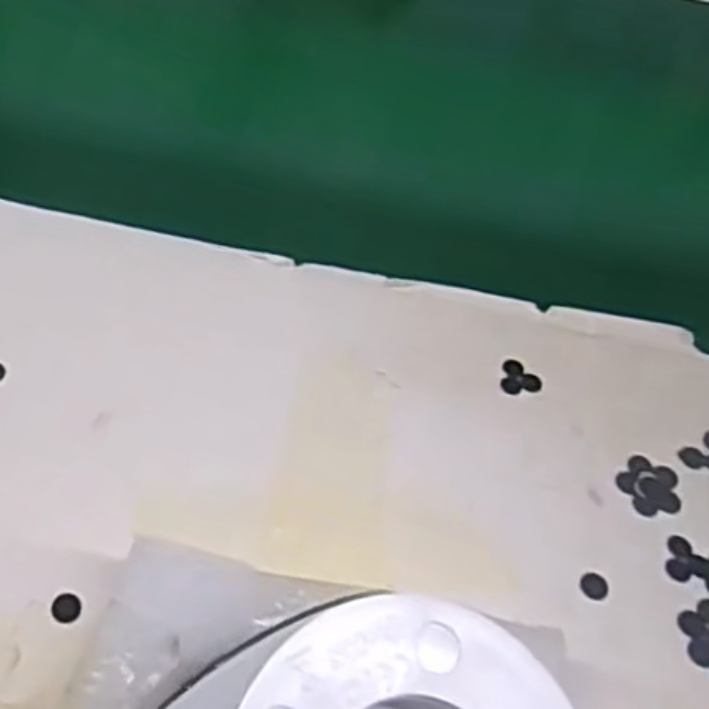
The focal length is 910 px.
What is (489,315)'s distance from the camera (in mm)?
446

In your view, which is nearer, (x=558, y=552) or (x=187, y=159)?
(x=558, y=552)

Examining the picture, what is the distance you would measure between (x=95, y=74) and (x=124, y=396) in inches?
39.61

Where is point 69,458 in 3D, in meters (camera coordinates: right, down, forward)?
(-0.114, 0.041, 0.364)

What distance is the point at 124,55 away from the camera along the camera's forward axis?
4.103 feet

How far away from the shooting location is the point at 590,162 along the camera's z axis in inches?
49.02

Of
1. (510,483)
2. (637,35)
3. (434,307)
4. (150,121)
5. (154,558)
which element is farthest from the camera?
(150,121)

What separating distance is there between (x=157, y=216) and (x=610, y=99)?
0.678 m

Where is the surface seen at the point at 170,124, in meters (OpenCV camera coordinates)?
(-0.277, -0.346, 1.325)

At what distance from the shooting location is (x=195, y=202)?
4.574 ft

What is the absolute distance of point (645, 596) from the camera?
1.250 feet

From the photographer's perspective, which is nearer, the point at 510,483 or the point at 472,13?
the point at 510,483

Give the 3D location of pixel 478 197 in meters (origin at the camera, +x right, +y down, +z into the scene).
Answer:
(0.178, -0.229, 1.324)

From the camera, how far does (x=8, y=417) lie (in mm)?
368

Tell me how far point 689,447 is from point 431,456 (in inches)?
4.55

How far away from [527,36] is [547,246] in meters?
0.290

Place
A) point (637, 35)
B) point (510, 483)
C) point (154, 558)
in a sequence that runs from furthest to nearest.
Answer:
point (637, 35)
point (510, 483)
point (154, 558)

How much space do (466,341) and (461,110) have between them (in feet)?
2.993

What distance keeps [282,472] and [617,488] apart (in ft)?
0.462

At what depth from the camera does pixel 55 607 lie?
0.327 metres

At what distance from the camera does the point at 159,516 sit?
0.363 metres

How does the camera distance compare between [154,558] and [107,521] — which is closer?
[154,558]

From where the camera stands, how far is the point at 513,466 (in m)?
0.407
